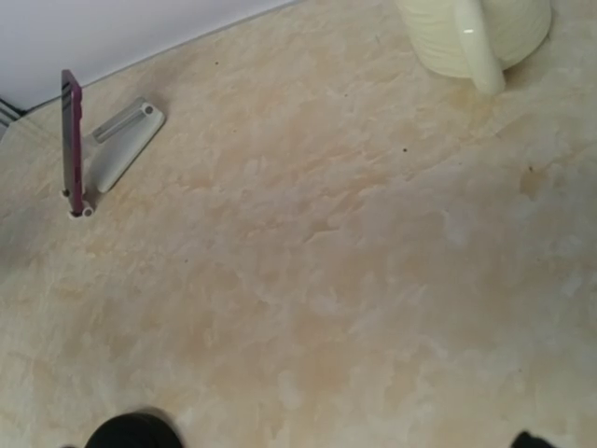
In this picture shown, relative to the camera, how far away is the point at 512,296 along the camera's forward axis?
0.766 feet

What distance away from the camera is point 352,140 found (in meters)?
0.34

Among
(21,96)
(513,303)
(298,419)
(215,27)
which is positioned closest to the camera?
(513,303)

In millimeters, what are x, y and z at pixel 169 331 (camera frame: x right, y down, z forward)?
(-96, 83, 356)

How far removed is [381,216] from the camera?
0.30m

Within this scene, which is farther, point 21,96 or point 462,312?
point 21,96

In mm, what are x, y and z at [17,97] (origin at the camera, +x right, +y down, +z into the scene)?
(-546, -250, 842)

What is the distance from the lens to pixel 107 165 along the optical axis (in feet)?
1.72

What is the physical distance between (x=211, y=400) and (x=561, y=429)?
0.21 m

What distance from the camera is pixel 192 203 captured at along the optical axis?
0.41 m

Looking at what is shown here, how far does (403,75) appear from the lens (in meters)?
0.34

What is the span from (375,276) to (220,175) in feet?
0.59

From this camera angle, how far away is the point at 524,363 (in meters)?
0.21

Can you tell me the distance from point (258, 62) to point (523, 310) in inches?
13.45

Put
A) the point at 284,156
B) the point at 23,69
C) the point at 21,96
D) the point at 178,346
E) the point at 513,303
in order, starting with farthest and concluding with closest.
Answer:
the point at 21,96 → the point at 23,69 → the point at 284,156 → the point at 178,346 → the point at 513,303

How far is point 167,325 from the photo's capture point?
0.36 metres

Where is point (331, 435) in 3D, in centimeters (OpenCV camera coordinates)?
(2.1, 11.8, 25.2)

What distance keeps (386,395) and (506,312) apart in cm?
7.7

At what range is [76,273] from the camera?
46.8 centimetres

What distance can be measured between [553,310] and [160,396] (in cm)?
26.7

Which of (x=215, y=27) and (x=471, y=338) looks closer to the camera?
(x=471, y=338)

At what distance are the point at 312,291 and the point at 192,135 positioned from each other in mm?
232

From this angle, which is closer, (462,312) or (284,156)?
(462,312)
